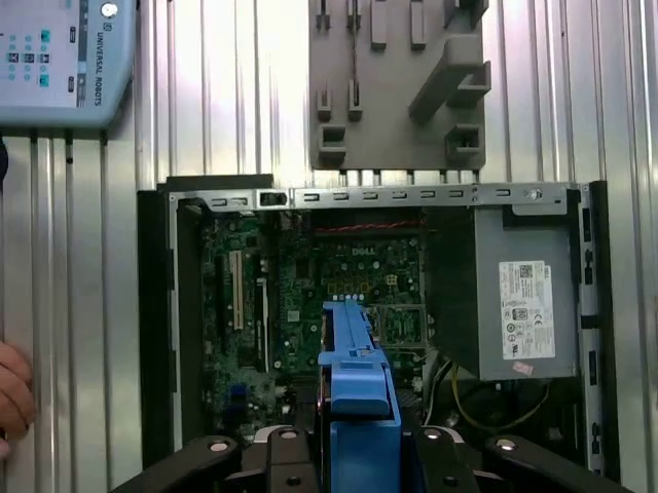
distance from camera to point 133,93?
approx. 47.7 cm
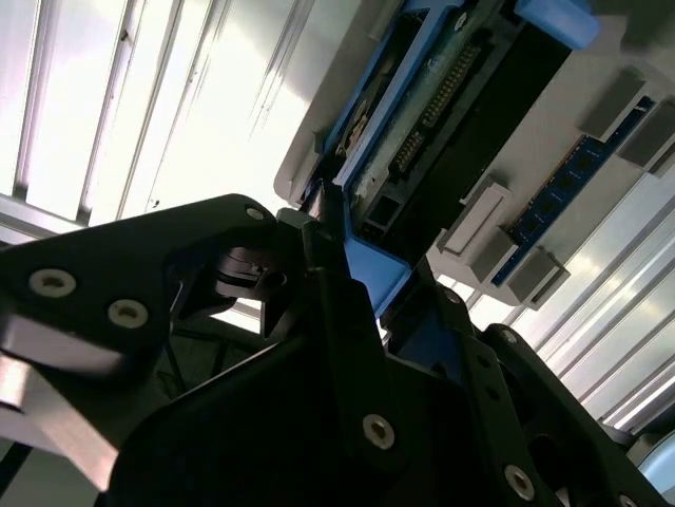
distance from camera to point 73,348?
approx. 6.0 cm
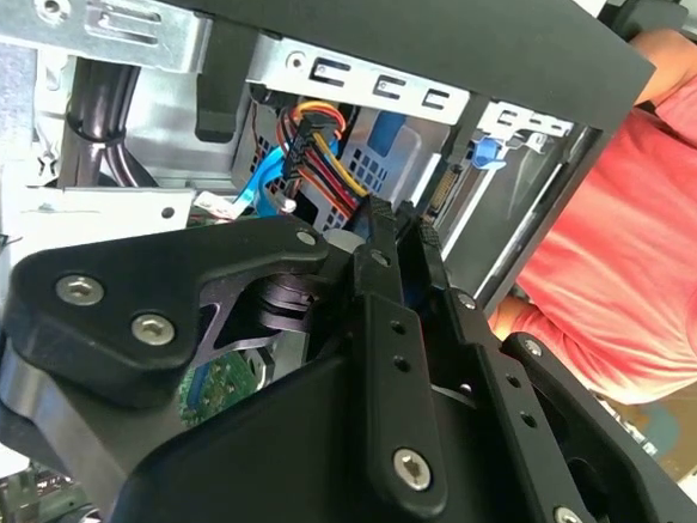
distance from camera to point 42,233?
approx. 10.3 cm
